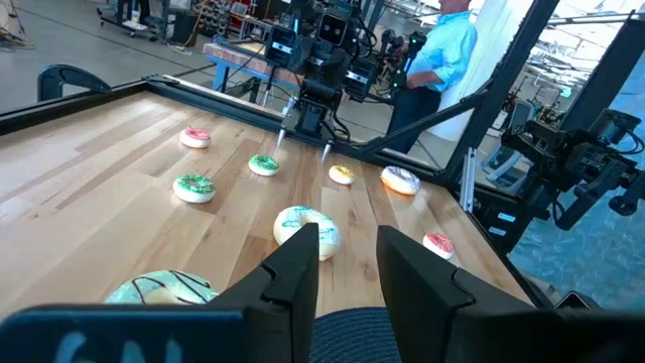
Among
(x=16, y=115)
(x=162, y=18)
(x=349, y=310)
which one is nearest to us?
(x=349, y=310)

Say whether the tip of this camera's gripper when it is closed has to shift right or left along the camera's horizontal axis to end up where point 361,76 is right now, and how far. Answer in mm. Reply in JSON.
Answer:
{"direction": "right", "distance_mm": 53}

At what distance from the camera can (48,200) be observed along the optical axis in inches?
12.98

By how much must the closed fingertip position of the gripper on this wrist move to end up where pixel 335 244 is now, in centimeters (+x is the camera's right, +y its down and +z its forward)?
(0.2, 5.3, 28.7)

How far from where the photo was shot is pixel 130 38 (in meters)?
4.09

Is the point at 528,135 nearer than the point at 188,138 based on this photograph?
No

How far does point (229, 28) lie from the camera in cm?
418.7

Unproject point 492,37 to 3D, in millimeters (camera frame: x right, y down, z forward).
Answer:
(1713, -1502, 3309)

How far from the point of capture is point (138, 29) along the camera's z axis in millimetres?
4119

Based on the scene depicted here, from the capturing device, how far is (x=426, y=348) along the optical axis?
71 mm

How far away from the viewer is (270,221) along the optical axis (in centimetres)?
43.0

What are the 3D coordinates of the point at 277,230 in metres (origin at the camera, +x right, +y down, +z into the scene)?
(-0.056, 0.054, 0.388)

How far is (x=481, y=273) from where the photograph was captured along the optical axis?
495 mm

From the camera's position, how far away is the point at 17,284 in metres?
0.24

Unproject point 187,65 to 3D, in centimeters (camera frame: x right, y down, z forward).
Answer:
(-162.8, -142.3, 386.0)

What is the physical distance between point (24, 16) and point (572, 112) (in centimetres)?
493.5

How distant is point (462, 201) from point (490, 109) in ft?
0.70

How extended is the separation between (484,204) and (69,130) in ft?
2.83

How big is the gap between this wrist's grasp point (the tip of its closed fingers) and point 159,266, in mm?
261

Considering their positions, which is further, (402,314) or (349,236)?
(349,236)

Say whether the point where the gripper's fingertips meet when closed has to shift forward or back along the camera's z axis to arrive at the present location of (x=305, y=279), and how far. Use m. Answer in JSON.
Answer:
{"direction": "back", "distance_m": 0.040}

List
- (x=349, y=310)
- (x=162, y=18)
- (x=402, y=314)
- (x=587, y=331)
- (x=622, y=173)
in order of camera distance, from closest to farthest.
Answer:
(x=587, y=331), (x=402, y=314), (x=349, y=310), (x=622, y=173), (x=162, y=18)

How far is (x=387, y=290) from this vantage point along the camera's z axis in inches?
3.73

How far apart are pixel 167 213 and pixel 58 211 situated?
100 millimetres

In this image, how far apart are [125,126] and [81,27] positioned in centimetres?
451.5

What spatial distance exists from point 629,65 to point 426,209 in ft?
2.16
